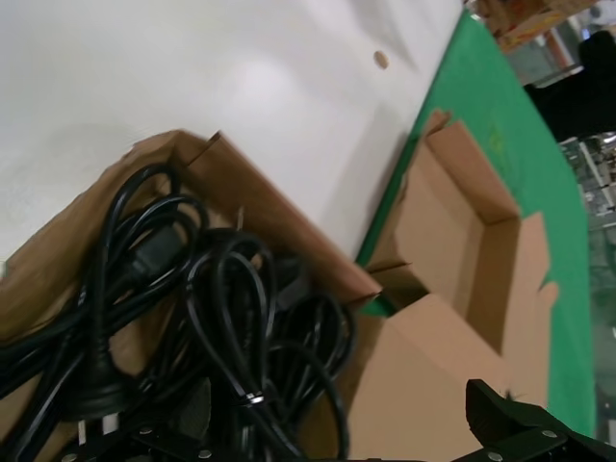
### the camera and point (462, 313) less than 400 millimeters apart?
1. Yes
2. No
2

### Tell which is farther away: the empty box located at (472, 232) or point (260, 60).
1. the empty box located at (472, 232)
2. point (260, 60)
1

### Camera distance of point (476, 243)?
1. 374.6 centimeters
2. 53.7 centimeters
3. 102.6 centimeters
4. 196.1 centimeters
2

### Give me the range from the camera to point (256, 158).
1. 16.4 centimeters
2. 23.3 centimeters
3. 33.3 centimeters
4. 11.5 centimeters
3

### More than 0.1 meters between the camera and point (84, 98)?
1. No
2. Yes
2

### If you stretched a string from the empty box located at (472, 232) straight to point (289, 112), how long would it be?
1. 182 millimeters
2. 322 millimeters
2

